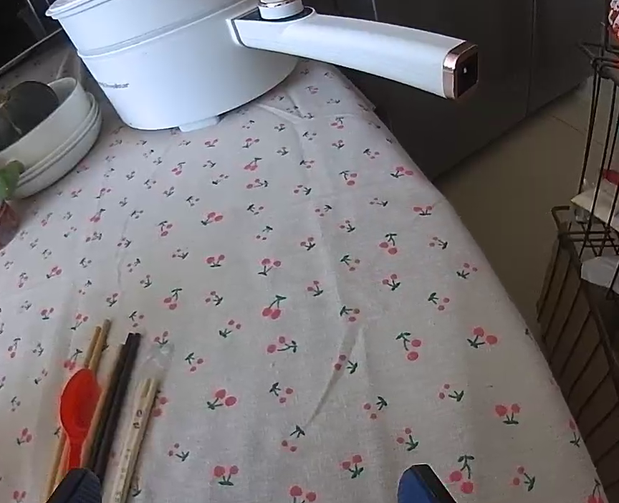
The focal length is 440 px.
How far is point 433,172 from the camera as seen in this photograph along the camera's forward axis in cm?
70.6

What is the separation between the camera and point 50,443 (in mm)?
229

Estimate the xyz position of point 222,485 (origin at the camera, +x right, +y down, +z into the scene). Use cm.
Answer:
(-4.3, 11.7, 19.8)

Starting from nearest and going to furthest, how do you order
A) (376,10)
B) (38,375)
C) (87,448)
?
(87,448)
(38,375)
(376,10)

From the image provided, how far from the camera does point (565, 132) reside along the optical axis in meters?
0.812

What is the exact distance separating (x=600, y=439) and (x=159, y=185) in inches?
18.17

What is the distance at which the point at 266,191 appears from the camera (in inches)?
13.51

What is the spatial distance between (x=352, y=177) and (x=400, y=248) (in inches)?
3.22

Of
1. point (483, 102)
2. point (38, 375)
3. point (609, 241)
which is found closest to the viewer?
point (38, 375)

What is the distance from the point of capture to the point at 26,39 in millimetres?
485

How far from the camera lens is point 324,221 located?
31.0 centimetres

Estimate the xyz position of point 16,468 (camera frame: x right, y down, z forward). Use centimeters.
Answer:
(-19.5, 13.6, 21.9)

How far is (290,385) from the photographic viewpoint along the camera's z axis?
0.756 ft

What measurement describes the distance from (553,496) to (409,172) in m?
0.242

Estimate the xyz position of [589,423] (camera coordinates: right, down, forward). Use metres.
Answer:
(0.277, 0.143, 0.340)

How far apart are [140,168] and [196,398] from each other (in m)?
0.262

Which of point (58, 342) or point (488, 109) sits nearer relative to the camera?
point (58, 342)

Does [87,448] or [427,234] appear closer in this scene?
[87,448]

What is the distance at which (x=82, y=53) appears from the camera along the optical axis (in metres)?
0.369

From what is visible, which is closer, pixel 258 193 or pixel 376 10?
pixel 258 193

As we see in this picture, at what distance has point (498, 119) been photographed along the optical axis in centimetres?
74.8

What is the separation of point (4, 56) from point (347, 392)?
24.64 inches

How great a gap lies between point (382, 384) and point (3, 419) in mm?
267
